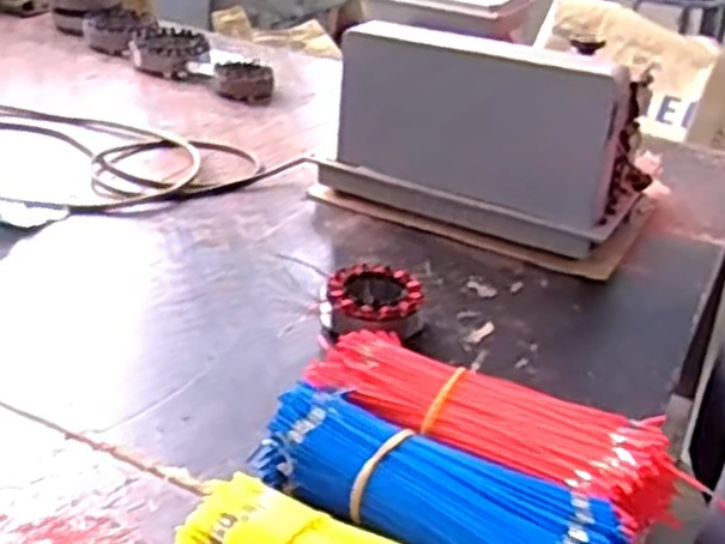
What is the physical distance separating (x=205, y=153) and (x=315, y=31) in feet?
3.327

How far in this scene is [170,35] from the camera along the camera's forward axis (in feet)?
4.656

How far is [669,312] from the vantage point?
89.1 cm

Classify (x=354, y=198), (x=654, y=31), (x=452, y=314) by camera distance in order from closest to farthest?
(x=452, y=314) → (x=354, y=198) → (x=654, y=31)

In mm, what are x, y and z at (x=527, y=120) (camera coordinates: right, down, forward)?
(162, -148, 895)

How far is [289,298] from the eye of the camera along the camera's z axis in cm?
81.7

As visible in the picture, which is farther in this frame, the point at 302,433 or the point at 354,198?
the point at 354,198

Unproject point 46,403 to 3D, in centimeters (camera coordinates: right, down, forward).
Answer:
(-22.7, 9.4, 69.8)

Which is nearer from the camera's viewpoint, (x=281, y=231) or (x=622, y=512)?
(x=622, y=512)

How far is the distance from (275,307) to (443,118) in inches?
10.83

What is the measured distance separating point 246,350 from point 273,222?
0.803ft

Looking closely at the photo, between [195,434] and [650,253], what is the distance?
1.778 feet

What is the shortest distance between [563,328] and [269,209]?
346mm

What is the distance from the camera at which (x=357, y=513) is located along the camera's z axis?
58.2 centimetres

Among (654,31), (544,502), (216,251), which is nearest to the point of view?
(544,502)

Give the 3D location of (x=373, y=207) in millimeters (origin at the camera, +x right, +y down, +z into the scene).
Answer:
(13, -70, 1012)

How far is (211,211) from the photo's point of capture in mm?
990

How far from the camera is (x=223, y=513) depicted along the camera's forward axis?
0.552 metres

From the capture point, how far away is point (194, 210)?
99.3 centimetres

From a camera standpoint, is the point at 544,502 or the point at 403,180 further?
the point at 403,180

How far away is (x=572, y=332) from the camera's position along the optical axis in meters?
0.838

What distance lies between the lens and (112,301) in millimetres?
838

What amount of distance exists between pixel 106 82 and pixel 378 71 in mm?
537
